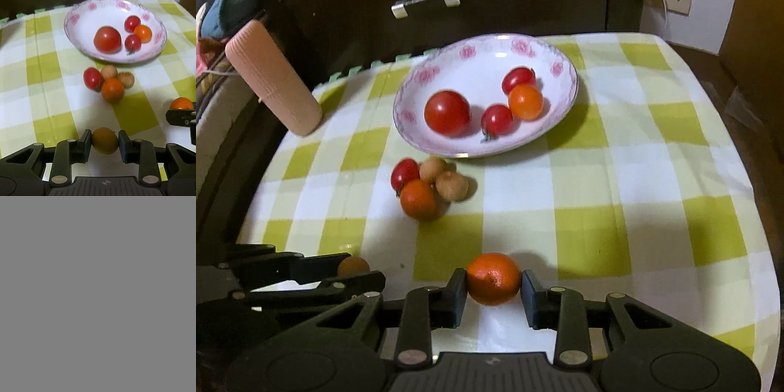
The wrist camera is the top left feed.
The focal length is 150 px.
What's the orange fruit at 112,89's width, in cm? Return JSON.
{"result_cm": 3.2}

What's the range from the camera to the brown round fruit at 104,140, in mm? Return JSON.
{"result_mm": 138}

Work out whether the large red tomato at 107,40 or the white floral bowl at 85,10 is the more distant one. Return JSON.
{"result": "white floral bowl"}

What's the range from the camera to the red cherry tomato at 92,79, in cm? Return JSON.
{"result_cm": 21.1}

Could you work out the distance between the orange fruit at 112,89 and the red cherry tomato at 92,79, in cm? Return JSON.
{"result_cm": 3.3}

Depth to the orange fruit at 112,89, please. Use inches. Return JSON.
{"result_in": 7.9}

